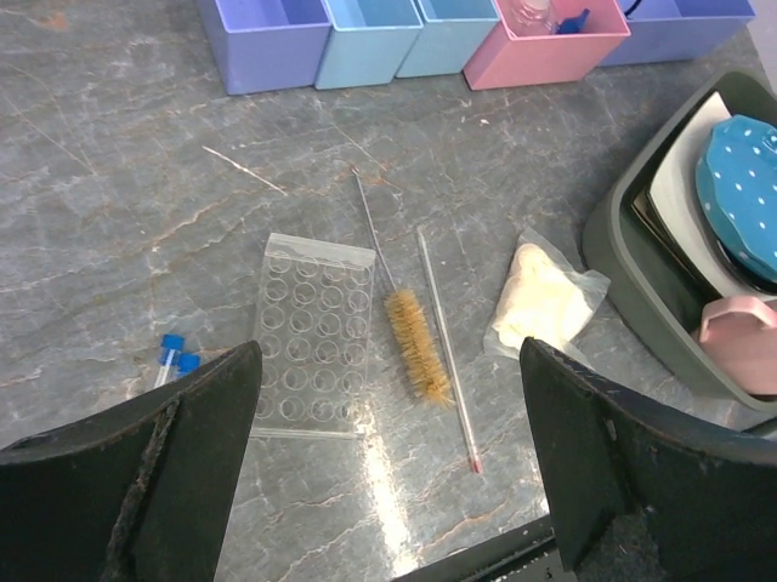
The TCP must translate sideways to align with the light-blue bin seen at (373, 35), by 14 mm left.
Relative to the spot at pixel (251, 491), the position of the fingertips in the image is higher.
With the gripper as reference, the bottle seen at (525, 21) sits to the right.
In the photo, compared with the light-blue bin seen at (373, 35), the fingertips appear lower.
